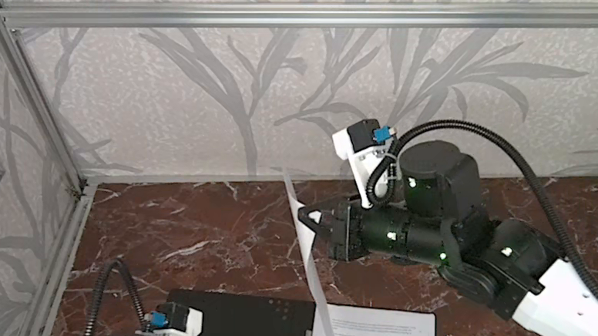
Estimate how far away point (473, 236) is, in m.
0.542
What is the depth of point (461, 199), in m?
0.505
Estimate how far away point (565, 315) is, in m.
0.484
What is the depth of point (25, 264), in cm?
109.0
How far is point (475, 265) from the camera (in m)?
0.515
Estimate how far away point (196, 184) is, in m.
1.243
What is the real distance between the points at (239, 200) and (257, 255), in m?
0.153
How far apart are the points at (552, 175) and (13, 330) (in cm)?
115.0
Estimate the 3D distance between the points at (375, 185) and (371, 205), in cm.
2.3
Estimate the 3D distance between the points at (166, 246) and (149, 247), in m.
0.036
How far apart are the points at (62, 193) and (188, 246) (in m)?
0.338
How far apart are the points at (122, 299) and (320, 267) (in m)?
0.375
